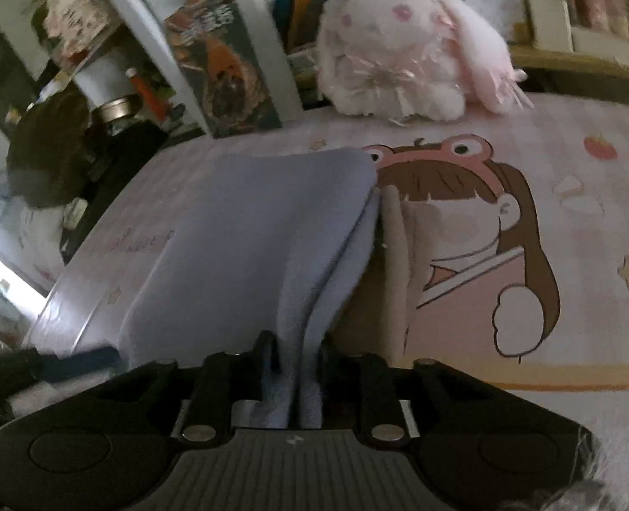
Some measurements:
Query: Can you tell how far the point at x=309, y=293 is from the camera? Answer in cm. Answer in a sentence.
Result: It's 13.3 centimetres away.
Query: distance camera the point at x=363, y=34
Answer in cm. Tell me briefly.
Result: Roughly 26.2 centimetres from the viewpoint.
Query: Which one is more distant from the lens: the point at x=331, y=27 or the point at x=465, y=407? Answer in a sentence.
Result: The point at x=331, y=27 is deeper.
